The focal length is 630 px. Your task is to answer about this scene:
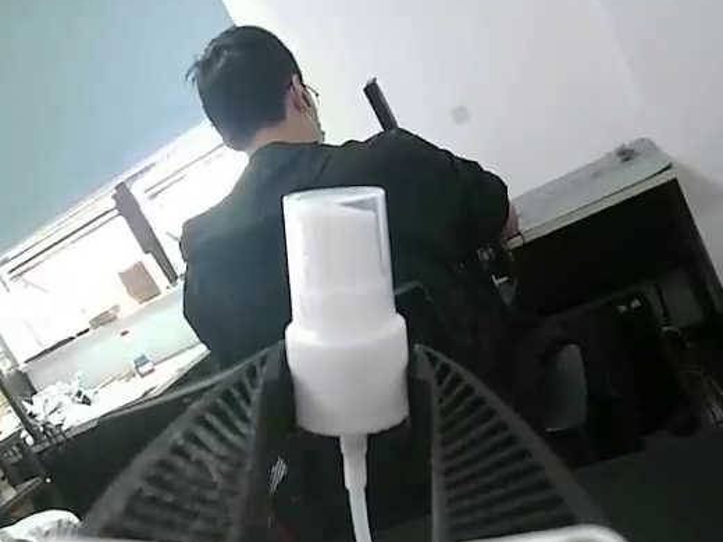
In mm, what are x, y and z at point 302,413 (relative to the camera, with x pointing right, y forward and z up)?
(-12, 126, -28)

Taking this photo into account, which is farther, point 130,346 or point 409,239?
point 130,346

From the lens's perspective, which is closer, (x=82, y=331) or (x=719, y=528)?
(x=719, y=528)

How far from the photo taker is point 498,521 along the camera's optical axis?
0.086m

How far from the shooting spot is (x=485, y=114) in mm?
1700

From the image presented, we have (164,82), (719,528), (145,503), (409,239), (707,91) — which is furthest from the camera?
(164,82)

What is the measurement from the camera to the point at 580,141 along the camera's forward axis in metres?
1.638

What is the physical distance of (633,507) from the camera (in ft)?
1.417

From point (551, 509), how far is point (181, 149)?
7.046 feet

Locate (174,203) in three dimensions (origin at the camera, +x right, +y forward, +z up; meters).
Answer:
(-0.642, 2.203, 0.233)

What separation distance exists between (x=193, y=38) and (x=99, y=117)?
455mm

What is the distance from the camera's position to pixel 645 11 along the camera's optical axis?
4.772 feet

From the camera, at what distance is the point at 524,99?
5.417ft

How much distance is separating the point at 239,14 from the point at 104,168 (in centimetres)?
76.6

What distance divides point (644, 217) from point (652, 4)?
50.3 cm

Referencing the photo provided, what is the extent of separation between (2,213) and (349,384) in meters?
2.656

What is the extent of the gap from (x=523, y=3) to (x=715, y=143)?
0.591 m

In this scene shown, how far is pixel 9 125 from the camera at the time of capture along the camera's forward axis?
7.433 feet

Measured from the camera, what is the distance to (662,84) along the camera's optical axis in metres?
1.496

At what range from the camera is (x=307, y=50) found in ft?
5.878

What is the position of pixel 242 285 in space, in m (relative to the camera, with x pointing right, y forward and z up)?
(-0.166, 0.890, -0.020)

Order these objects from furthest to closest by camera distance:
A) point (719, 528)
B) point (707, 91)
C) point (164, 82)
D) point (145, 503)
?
1. point (164, 82)
2. point (707, 91)
3. point (719, 528)
4. point (145, 503)

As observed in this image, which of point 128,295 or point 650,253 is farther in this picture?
point 128,295
